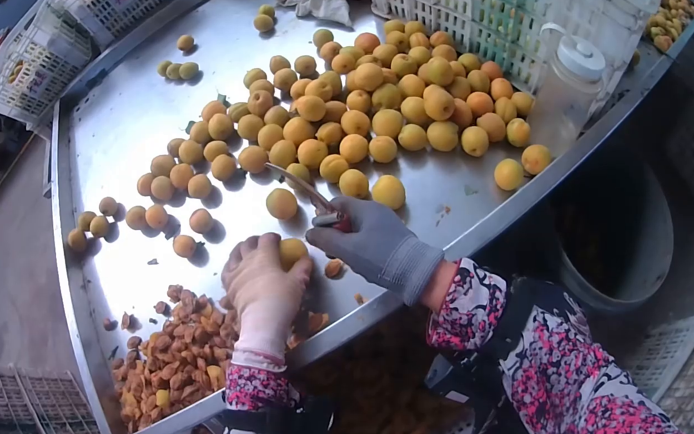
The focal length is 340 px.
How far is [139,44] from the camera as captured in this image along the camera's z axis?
30.85 inches

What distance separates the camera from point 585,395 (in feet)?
0.660

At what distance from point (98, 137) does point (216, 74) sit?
0.337m

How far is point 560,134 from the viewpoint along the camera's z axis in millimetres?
448

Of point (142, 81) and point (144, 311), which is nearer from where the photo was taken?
point (144, 311)

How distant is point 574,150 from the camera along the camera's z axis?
0.401 meters

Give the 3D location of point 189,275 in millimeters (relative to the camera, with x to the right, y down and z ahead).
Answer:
(-241, 87, 478)

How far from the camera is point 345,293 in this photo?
0.434m

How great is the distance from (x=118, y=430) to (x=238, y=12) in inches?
37.84

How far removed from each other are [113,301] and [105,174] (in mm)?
298

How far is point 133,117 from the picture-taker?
0.648 m

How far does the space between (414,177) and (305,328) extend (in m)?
0.261

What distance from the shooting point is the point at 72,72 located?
2.437 ft

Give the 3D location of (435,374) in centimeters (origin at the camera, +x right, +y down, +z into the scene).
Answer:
(7.7, 12.9, 25.6)

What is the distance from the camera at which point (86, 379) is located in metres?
0.375

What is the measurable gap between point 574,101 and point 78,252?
2.851ft

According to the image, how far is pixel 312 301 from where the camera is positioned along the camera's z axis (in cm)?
45.2

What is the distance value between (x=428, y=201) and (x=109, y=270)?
1.857 feet

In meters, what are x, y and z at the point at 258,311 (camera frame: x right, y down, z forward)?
(-0.092, 0.099, 0.338)
